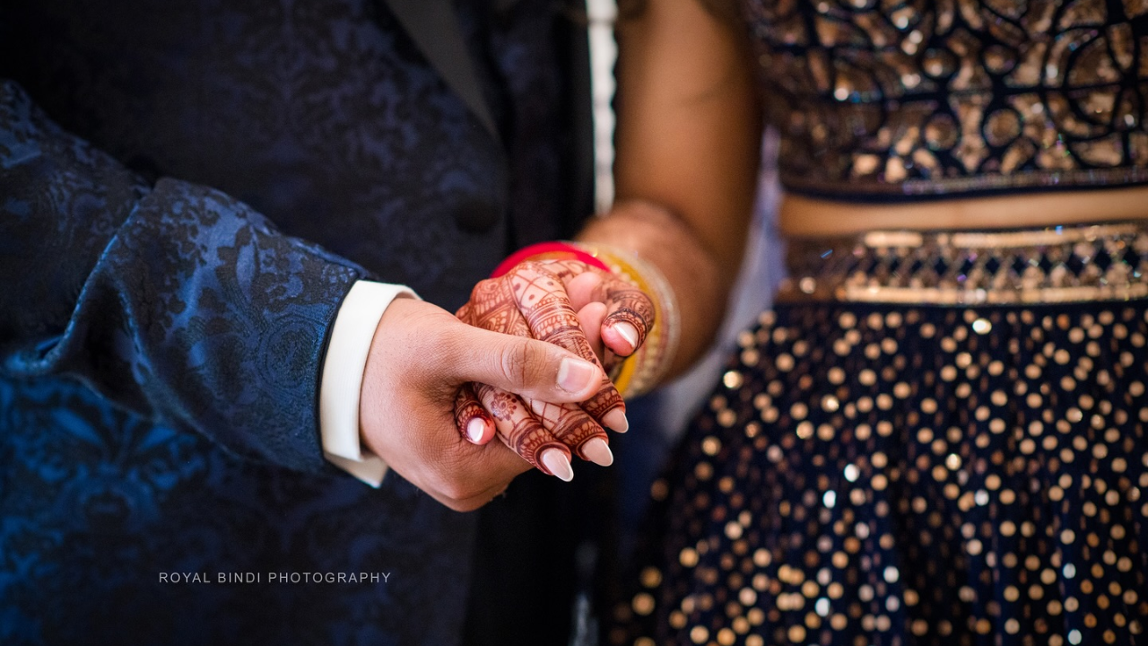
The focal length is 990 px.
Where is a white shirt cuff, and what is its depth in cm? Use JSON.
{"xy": [352, 377], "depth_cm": 42.7}
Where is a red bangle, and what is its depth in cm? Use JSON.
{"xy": [548, 256], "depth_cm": 49.7}
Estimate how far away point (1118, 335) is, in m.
0.524
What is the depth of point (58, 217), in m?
0.432
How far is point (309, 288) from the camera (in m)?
0.429
